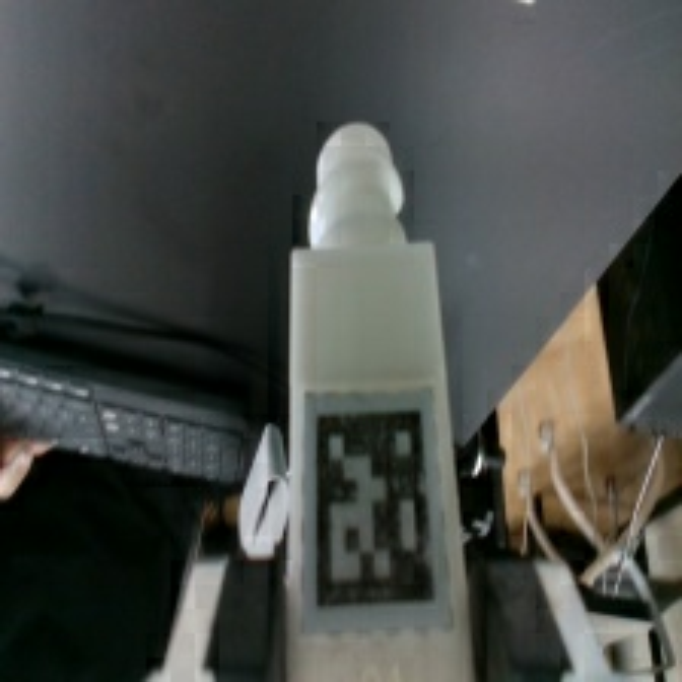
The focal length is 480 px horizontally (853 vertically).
The surface at (662, 400) is at a depth of 39.9 in.
The camera sees the surface at (31, 242) at a depth of 14.0 in.
In this image, the depth of the surface at (659, 415) is roughly 40.9 in.
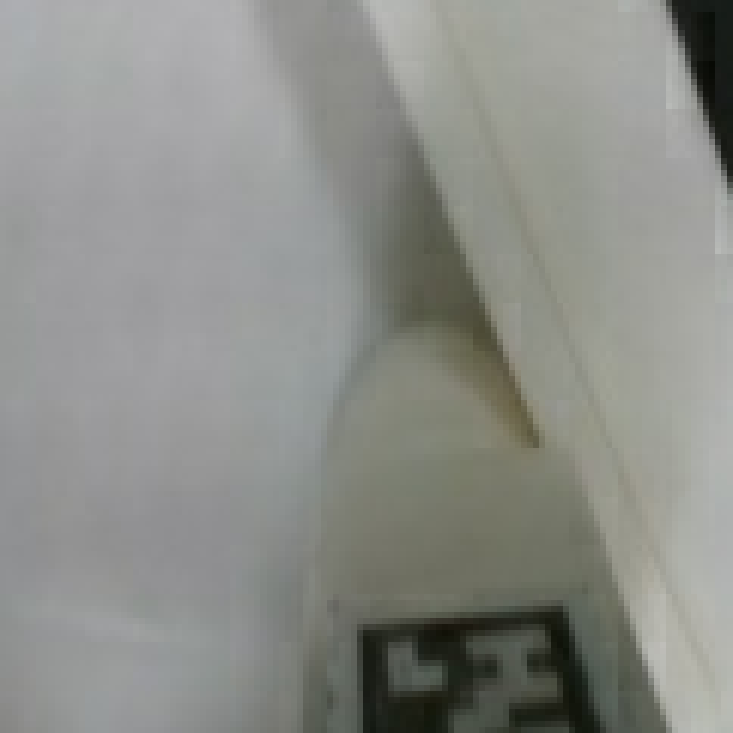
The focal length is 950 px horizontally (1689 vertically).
The surface at (463, 342) is at a depth of 5.2 in.
The camera sees the surface at (293, 572) at a depth of 5.7 in.
In this image, the depth of the surface at (687, 354) is roughly 4.4 in.
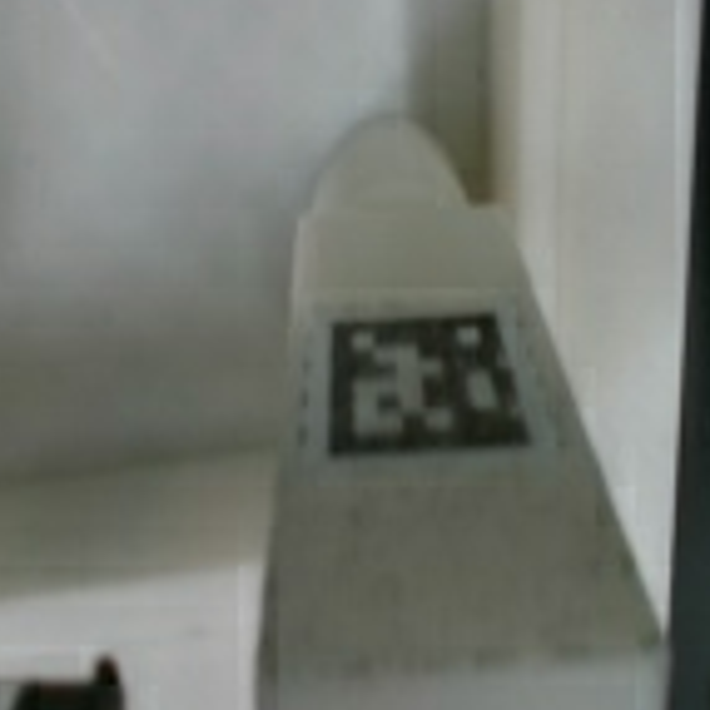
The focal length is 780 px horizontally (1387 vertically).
The surface at (240, 513) is at a depth of 5.6 in.
The camera sees the surface at (350, 141) at a depth of 5.5 in.
In this image, the depth of the surface at (608, 215) is roughly 4.8 in.
